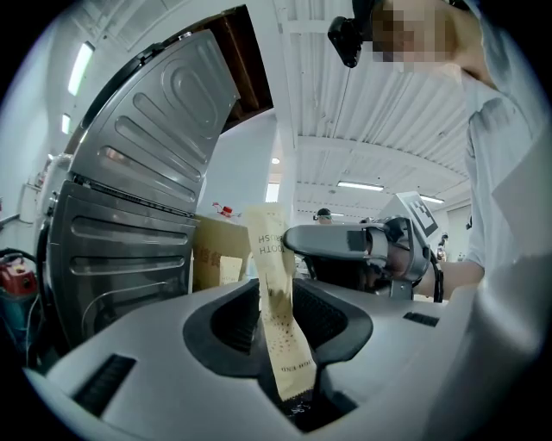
Operator: Point to the wrapper.
Robot: 279,309
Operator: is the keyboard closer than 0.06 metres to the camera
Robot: Keyboard not found
